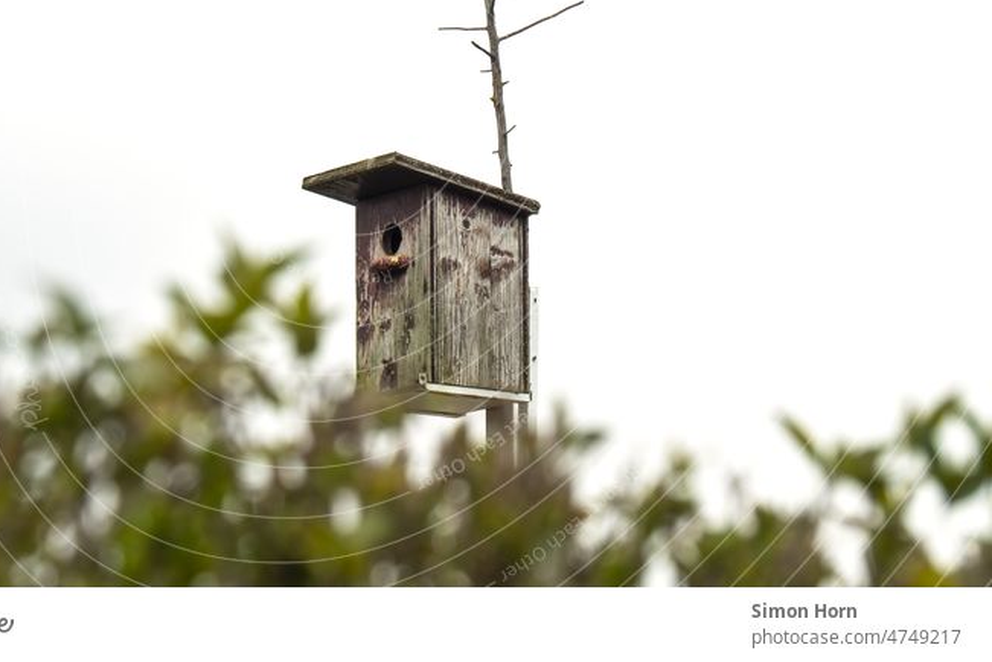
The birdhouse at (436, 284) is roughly 0.21 m across.
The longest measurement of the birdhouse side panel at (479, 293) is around 0.23 m.
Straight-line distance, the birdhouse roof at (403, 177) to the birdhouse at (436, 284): 0.13 m.
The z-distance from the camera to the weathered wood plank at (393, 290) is 2.31 m.
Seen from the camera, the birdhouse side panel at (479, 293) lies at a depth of 2.35 m.
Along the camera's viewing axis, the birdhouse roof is 2.29 m out.
